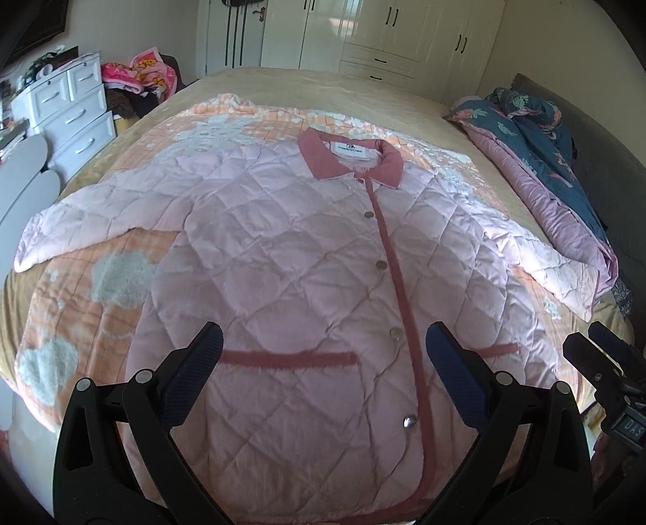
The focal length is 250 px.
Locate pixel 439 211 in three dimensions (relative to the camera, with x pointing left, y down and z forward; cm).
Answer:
(-21.9, -8.7, 42.8)

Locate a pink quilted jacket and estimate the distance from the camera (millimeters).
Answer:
[307, 259], 307 millimeters

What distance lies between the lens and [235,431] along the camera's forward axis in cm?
16.6

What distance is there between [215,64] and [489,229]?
11.396ft

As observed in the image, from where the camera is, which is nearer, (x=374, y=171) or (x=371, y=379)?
(x=371, y=379)

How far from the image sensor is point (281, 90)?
87.7 centimetres

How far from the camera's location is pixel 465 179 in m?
0.611

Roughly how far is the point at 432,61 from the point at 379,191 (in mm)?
2603

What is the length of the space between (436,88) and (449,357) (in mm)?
2990

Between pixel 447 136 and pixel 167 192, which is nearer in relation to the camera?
pixel 167 192

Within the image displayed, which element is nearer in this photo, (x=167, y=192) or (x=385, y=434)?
(x=385, y=434)

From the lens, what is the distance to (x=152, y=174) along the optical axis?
0.345 meters

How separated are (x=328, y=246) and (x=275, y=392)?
0.641 ft

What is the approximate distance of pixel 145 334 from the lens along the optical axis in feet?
0.640

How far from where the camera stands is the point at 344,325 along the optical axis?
0.254 m

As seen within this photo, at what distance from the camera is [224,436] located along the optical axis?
0.530ft

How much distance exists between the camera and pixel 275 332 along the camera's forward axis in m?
0.235

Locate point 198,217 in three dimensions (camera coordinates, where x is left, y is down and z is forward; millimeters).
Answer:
(172, -54, 309)

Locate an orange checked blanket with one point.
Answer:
(81,307)
